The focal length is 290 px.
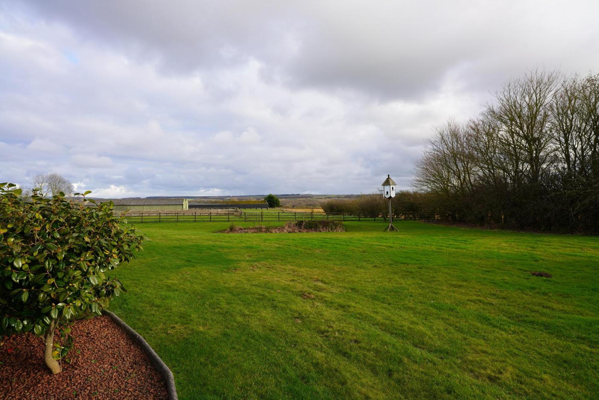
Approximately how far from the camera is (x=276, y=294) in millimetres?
6605

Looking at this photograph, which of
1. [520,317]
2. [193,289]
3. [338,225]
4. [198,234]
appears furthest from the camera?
[338,225]

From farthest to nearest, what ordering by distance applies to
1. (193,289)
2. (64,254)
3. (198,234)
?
(198,234), (193,289), (64,254)

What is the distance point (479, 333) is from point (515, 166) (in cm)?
2509

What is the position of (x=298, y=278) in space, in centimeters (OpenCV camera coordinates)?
(-2, 216, 813)

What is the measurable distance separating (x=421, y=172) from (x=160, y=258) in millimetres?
31498

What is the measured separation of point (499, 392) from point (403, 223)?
106ft

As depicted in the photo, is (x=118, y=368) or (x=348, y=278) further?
(x=348, y=278)

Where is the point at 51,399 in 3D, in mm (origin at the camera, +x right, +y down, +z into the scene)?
(-2508, 2019, 2963)

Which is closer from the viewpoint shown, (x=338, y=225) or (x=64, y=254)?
(x=64, y=254)

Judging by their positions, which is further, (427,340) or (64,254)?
(427,340)

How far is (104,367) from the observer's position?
3.50 meters

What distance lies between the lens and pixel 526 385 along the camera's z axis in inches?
134

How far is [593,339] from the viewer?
14.6ft

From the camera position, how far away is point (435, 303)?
238 inches

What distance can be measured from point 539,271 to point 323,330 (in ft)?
24.4

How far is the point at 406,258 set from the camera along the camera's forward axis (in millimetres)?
10383

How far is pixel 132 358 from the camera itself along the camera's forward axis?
12.2ft

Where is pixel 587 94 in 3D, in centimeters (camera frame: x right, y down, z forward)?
(2042, -750, 2077)

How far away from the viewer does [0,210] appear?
3.05 metres

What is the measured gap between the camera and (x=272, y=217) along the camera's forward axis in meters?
38.8

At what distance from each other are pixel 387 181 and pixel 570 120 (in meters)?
13.7

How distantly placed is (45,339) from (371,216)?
1598 inches
